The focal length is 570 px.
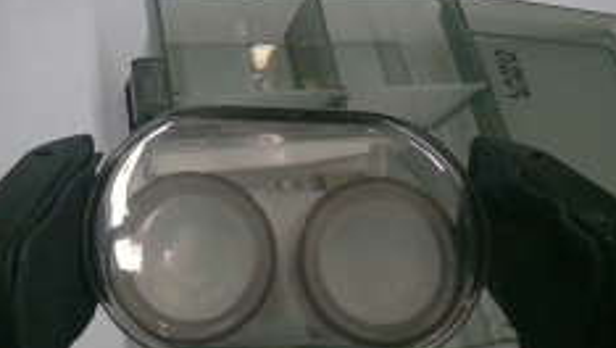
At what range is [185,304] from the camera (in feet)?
0.260

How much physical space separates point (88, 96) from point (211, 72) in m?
0.053

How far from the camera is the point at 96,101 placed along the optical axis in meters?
0.219

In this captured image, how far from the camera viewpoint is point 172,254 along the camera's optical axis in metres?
0.080

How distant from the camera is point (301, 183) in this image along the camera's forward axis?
0.282 ft

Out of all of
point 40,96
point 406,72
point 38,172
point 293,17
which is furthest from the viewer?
point 406,72

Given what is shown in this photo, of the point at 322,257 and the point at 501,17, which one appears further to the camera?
the point at 501,17

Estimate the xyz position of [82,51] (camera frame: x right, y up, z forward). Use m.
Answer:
(-0.093, 0.050, 0.224)

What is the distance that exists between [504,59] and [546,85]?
26mm

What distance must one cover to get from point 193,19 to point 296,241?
16.1cm

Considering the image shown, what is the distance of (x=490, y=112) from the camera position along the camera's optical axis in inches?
9.26

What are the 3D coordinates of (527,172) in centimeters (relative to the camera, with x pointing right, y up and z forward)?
(3.1, 0.0, 8.6)

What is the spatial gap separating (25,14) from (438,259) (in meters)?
0.205

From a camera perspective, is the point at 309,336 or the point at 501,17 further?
the point at 501,17

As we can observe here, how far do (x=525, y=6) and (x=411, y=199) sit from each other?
0.766 ft

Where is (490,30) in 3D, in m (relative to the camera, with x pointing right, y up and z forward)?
(0.085, 0.068, 0.278)

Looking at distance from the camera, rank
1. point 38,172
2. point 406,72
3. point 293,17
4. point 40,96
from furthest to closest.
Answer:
point 406,72, point 293,17, point 40,96, point 38,172

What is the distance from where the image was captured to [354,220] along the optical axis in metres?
0.085

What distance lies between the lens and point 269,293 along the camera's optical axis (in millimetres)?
82

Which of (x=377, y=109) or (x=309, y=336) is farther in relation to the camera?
(x=377, y=109)

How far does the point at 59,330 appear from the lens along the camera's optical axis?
0.073m

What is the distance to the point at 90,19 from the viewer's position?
0.753 ft
